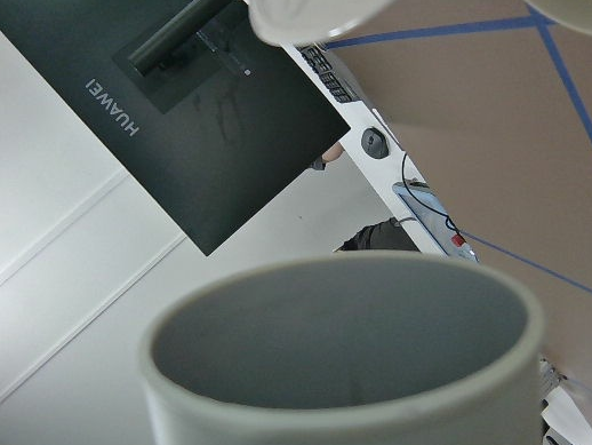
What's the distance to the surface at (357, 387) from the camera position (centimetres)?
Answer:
14.8
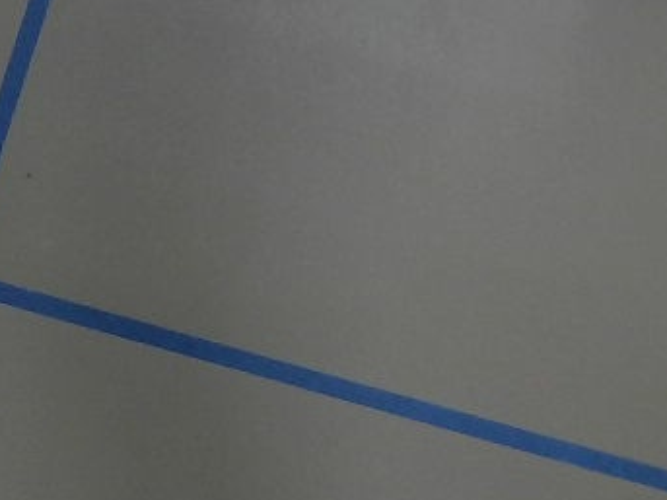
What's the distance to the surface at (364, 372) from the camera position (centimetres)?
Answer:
43.4
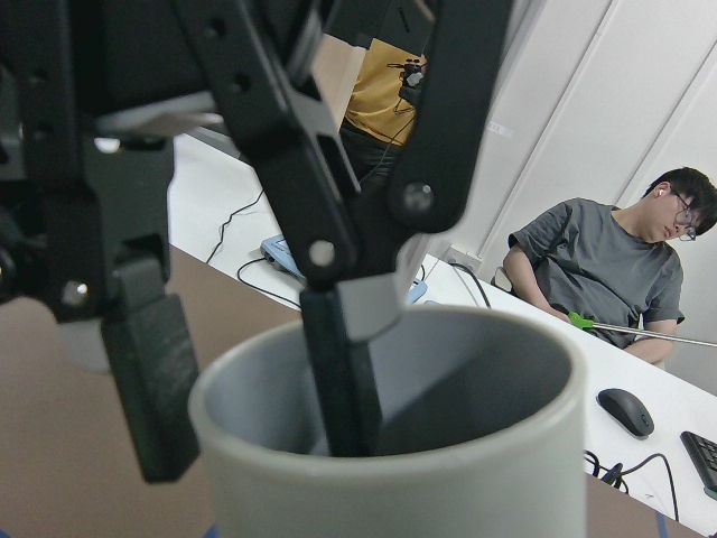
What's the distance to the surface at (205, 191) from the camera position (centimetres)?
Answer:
118.1
